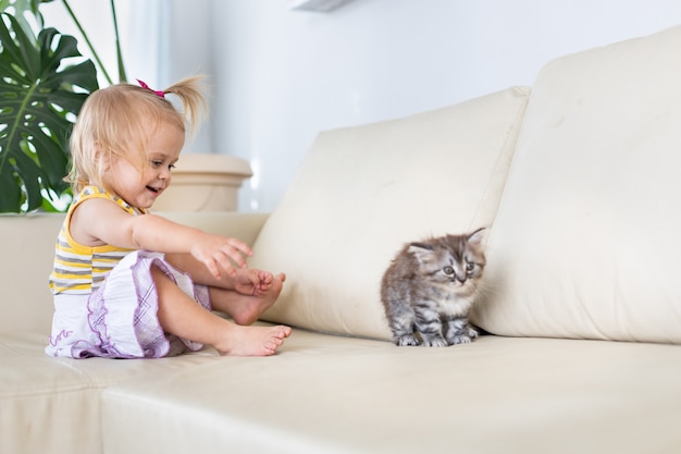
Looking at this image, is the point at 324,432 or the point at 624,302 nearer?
the point at 324,432

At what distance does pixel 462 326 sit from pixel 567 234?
26 cm

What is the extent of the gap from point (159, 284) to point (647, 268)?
2.78 feet

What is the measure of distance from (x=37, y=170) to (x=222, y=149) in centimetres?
153

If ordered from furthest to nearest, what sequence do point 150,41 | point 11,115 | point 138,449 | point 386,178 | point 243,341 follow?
point 150,41 → point 11,115 → point 386,178 → point 243,341 → point 138,449

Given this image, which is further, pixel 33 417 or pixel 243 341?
pixel 243 341

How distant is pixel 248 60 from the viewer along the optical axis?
339cm

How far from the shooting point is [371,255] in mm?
1662

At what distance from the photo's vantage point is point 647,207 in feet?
3.95

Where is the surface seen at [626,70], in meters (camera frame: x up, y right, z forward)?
(0.27, 0.49, 1.36)

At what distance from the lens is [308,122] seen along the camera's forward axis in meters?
3.00

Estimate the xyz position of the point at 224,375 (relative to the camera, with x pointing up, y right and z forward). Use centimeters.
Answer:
(-21, -17, 115)

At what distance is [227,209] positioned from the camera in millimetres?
2922

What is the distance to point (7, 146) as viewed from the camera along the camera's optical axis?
2137 millimetres

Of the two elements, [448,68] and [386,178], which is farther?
[448,68]

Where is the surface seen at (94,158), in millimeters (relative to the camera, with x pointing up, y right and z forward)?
(143, -516, 1661)

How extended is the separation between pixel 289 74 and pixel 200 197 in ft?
2.08

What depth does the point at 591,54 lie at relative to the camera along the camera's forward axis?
147 cm

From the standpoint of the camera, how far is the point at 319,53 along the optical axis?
2.93 metres

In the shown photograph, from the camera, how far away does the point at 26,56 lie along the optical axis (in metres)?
2.24

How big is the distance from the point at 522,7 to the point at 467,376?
4.45 ft

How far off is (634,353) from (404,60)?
5.18 ft

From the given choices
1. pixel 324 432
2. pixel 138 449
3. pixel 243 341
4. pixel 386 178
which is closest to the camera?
pixel 324 432
